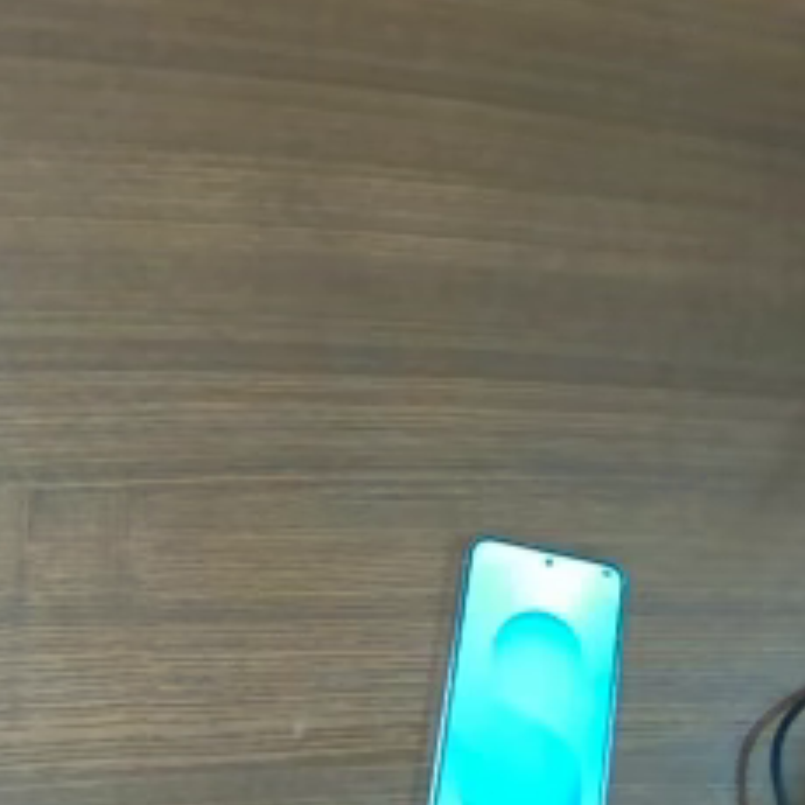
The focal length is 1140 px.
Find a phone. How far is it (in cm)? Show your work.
Location: (530, 708)
Endpoints: (440, 725), (610, 744)
Size in the image = √((610 - 440)² + (744 - 725)²) = 171 px
Physical size ≈ 7.1 cm
Distance = focal length · physical size / size in the image = 1140 · 7.1 / 171 = 47.3 cm
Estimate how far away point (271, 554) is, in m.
0.450
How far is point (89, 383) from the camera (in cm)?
44.9
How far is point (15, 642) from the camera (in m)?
0.417
